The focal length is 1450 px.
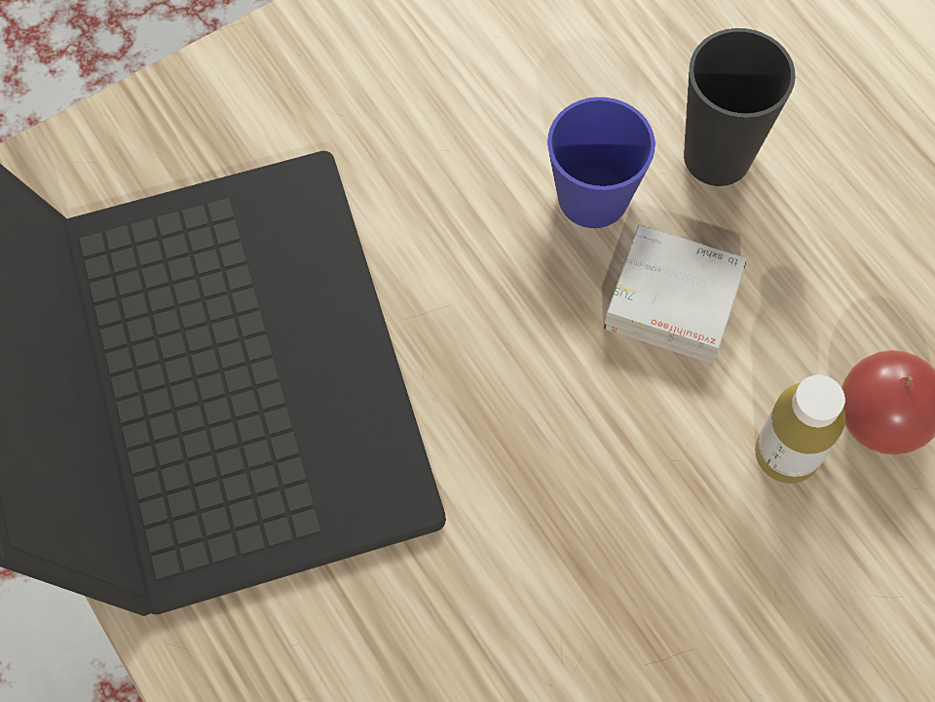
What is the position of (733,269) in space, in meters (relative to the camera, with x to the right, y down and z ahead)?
(0.187, -0.057, 1.016)

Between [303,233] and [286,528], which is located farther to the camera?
[303,233]

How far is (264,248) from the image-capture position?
1.04m

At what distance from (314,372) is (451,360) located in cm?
9.7

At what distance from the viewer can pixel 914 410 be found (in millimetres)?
937

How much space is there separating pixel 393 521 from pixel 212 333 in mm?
188

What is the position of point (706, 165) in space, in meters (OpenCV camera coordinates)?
(0.173, -0.134, 1.047)

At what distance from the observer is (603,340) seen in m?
1.02

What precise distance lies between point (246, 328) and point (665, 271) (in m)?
0.30

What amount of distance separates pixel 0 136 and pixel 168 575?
3.791 ft

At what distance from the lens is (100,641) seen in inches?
65.47

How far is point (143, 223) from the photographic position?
3.444 ft

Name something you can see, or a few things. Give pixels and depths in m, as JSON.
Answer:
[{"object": "box", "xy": [675, 293], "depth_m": 1.008}]

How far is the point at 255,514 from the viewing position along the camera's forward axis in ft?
3.16

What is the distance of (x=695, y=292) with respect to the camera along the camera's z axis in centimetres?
100.9

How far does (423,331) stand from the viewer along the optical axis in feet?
3.38

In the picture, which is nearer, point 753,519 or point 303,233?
point 753,519

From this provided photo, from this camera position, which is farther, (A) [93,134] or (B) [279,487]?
(A) [93,134]
